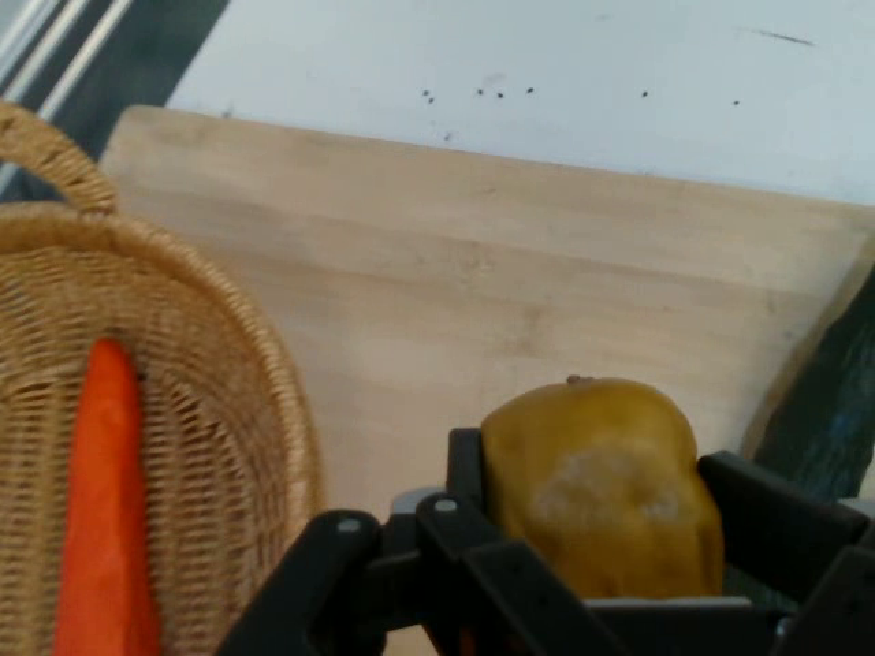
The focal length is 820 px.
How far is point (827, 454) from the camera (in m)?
0.28
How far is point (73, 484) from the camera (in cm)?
33.4
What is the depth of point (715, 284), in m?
0.35
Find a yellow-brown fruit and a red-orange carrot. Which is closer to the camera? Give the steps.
Yellow-brown fruit: pixel (603, 487), depth ≈ 15.1 cm
Red-orange carrot: pixel (104, 506), depth ≈ 32.7 cm
Comparison: 15.1 < 32.7
Closer: yellow-brown fruit
